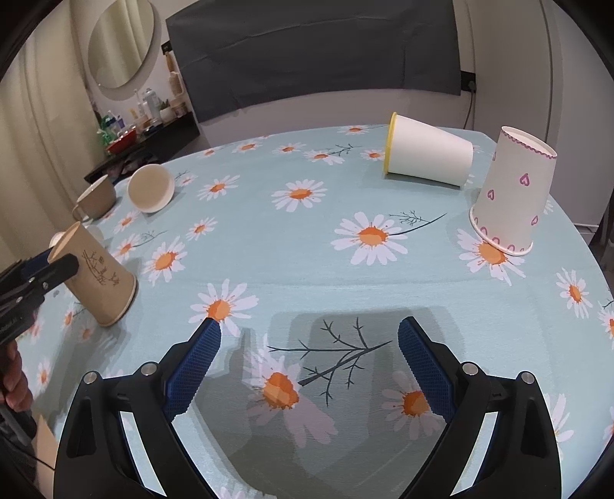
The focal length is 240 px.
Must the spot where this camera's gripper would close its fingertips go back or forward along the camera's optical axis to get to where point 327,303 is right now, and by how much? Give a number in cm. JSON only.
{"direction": "forward", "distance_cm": 2.2}

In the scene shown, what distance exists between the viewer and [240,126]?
91.6cm

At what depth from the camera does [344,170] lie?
10.71 inches

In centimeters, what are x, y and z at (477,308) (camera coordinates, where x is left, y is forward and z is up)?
(-11.4, 12.4, -3.5)

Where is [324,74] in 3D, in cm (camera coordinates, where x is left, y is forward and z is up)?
(-6.8, 70.2, 69.0)

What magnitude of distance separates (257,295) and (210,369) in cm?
6.2

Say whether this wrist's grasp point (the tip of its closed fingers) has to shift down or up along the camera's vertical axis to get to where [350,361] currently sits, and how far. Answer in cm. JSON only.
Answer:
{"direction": "down", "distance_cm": 2.3}

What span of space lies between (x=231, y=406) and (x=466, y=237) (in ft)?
0.705

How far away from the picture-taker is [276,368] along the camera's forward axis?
12.6 cm

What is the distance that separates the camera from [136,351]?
0.470 feet

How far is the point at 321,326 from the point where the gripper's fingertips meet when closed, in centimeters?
1.6

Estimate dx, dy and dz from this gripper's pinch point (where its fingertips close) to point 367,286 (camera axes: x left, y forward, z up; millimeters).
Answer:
(-40, 26, 16)

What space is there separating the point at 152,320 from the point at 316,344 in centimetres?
14.1

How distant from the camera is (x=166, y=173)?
295 mm

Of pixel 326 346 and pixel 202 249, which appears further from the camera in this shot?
pixel 202 249

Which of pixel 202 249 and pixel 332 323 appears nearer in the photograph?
pixel 332 323

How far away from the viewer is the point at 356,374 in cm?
11.6

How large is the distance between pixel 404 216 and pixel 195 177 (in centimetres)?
33.3

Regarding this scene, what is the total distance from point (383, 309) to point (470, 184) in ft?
0.656

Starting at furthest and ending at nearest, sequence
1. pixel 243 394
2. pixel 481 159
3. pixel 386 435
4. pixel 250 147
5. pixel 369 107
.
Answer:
pixel 369 107
pixel 250 147
pixel 481 159
pixel 243 394
pixel 386 435

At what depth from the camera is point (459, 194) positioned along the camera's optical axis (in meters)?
0.208

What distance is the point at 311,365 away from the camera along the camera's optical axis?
124 mm

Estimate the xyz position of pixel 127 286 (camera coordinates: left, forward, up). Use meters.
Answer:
(0.174, 0.180, -0.030)

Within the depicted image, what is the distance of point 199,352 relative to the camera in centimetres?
8.8

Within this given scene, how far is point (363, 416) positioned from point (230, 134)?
3.730ft

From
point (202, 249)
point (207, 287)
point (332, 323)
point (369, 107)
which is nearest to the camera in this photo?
point (332, 323)
